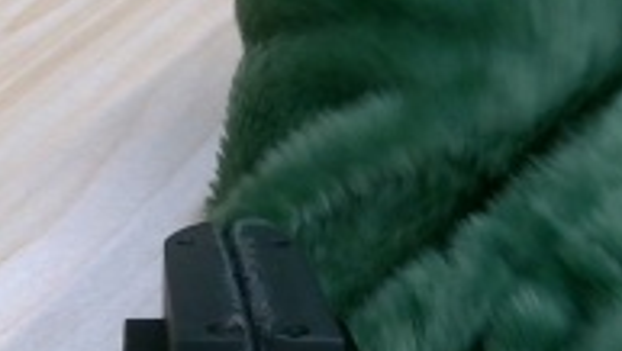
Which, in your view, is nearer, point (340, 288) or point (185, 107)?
point (340, 288)

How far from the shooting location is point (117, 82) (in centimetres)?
19.9

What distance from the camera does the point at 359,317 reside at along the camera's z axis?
0.381 ft

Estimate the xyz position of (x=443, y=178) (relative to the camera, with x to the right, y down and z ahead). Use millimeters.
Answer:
(21, 1, 124)

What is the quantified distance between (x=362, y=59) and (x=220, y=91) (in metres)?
0.085

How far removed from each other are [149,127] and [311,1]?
76 millimetres

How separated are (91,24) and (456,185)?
0.133m

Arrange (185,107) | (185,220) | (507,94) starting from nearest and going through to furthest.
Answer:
(507,94) → (185,220) → (185,107)

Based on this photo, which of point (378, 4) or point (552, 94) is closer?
point (378, 4)

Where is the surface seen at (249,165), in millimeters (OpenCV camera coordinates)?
(-12, -2, 134)

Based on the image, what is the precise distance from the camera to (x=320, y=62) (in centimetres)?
13.1

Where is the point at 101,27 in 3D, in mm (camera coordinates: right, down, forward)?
(-64, -46, 211)

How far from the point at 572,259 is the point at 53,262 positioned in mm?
111

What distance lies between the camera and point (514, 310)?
0.112 m

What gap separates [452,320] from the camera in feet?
0.369

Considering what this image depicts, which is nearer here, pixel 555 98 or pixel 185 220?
pixel 555 98

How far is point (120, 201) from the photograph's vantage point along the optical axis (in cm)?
17.6

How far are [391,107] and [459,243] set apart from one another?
0.025 m

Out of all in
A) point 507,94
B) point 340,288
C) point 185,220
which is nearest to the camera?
point 340,288

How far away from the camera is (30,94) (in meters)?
0.189

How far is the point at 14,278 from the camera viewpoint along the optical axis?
0.156m

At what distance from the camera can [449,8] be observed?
5.31 inches

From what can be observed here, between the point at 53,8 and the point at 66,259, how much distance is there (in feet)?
0.294
